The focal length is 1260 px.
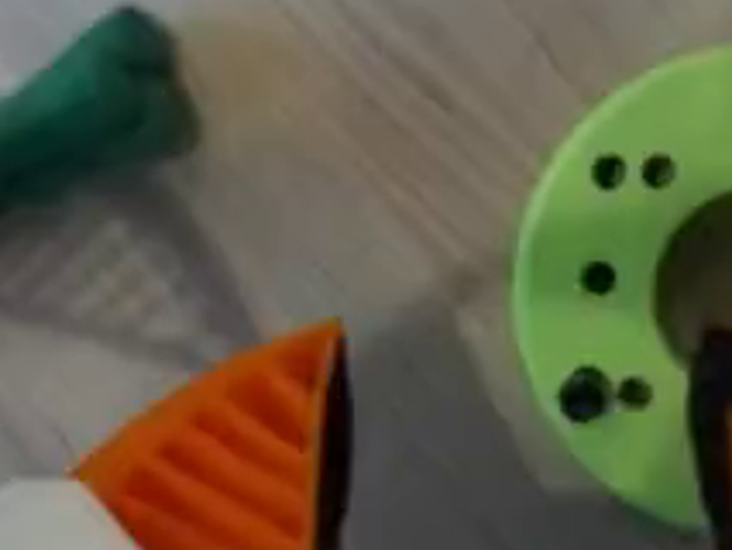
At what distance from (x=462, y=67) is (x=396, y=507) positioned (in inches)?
3.48

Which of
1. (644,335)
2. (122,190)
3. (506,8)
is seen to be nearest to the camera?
(644,335)

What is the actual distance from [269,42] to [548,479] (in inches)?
4.07

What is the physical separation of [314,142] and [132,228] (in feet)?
0.141

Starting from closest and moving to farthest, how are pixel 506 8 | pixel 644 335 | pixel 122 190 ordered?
pixel 644 335 < pixel 506 8 < pixel 122 190

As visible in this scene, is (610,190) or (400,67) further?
(400,67)

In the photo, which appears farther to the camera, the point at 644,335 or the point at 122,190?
the point at 122,190

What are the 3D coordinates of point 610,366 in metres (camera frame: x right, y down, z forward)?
(0.044, 0.016, 0.221)

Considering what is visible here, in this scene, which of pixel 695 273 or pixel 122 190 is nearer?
pixel 695 273

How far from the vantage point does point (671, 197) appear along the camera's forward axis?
21.7cm

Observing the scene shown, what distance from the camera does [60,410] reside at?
27.3 centimetres

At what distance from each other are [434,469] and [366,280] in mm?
40

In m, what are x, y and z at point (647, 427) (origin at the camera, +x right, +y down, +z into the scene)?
(0.050, 0.027, 0.219)

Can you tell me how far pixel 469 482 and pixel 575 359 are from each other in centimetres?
4.0

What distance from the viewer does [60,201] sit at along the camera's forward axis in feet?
0.891

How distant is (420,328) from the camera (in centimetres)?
25.0

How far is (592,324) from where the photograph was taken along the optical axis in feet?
0.728

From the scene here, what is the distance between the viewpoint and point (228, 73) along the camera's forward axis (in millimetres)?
260

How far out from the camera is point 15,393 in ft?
0.904

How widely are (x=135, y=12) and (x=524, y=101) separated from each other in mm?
79

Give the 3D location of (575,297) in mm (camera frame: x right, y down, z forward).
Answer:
(38, 4, 223)

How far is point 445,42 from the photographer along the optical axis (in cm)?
24.7

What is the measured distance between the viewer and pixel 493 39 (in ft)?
0.803
